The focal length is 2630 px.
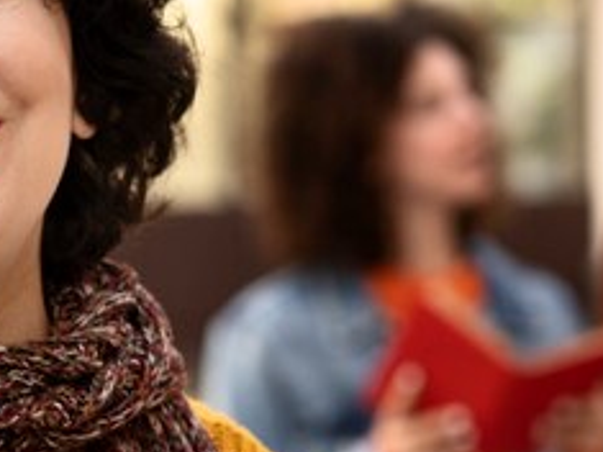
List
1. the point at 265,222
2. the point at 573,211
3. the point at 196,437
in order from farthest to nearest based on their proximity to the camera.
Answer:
the point at 573,211 > the point at 265,222 > the point at 196,437

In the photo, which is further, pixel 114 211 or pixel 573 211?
pixel 573 211

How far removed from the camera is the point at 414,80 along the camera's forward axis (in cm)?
441

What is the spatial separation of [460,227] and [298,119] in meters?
0.33

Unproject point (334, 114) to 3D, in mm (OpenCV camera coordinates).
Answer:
(56, -186, 4382)

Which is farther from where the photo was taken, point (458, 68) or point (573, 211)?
point (573, 211)

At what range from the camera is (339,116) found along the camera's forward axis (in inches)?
172

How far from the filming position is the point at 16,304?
7.17 ft

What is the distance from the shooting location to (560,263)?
9.43 metres

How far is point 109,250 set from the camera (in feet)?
7.75

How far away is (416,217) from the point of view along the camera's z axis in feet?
14.3

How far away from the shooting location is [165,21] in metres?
2.40

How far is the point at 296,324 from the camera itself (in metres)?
4.20

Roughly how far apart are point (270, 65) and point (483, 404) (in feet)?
2.80

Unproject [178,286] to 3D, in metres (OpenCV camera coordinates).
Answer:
(-0.43, 0.21, 9.23)

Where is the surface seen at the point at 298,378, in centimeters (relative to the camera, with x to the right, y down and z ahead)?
(0, 24, 416)

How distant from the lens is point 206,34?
9.26 metres

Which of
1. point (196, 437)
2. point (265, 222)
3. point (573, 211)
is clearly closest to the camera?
point (196, 437)

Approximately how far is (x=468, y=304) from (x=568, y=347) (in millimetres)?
226

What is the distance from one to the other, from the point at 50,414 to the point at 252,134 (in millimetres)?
2605

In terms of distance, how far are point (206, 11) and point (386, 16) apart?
4.96m

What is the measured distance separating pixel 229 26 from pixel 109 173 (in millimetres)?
7053
